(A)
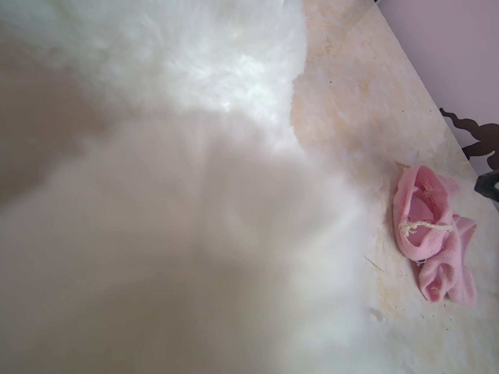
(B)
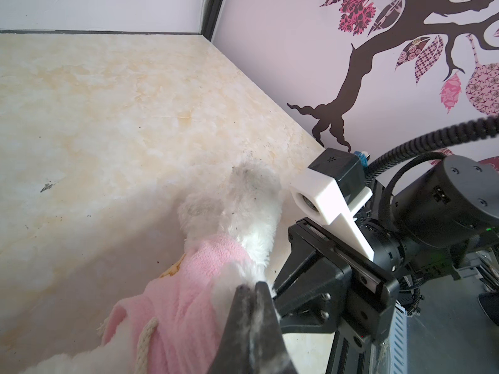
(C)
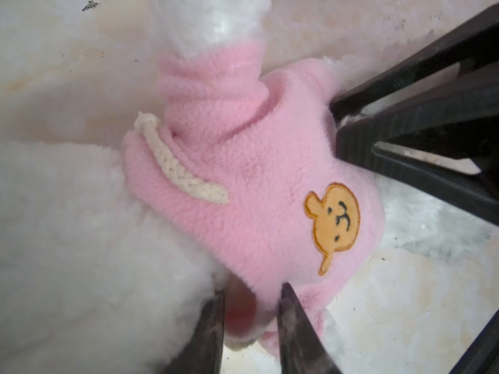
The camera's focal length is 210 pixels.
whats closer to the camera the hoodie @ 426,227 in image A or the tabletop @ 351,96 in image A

hoodie

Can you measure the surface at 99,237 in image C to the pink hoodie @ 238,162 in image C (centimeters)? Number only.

5.3

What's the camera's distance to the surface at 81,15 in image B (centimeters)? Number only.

43.5

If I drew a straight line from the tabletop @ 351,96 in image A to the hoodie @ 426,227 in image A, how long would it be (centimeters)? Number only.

20.2

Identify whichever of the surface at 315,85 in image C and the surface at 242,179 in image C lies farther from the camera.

surface at 315,85 in image C

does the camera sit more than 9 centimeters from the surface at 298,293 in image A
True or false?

true

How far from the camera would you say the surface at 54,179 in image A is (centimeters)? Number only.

12.3

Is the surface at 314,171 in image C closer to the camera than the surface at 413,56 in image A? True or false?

true

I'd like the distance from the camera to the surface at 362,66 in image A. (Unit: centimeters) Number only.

39.0

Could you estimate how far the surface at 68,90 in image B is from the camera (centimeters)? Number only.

33.8

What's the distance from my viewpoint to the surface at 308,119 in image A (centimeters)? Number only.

25.7

